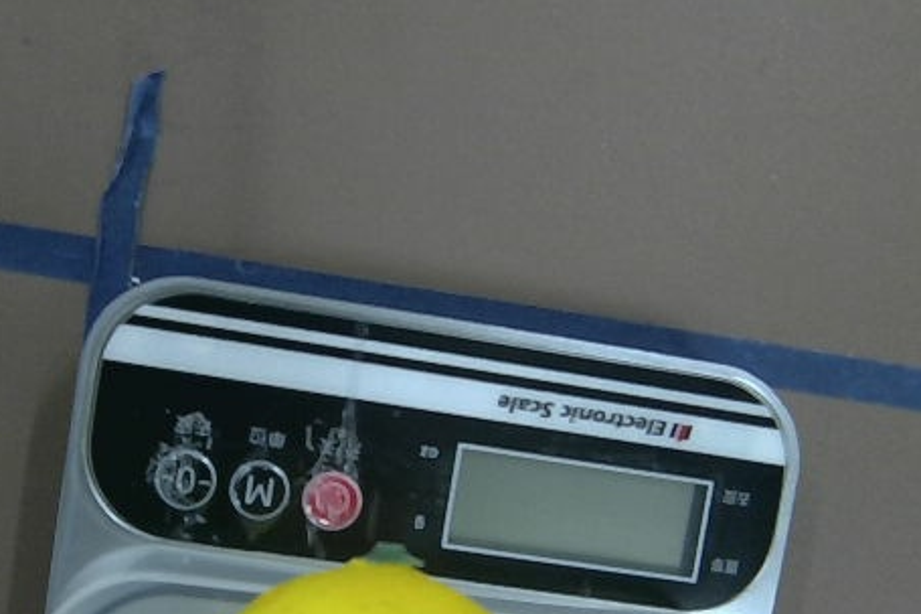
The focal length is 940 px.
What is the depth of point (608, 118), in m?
0.212
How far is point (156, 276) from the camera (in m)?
0.206
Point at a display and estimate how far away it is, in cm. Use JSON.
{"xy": [575, 513], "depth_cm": 19.7}
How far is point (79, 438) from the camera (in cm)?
19.3
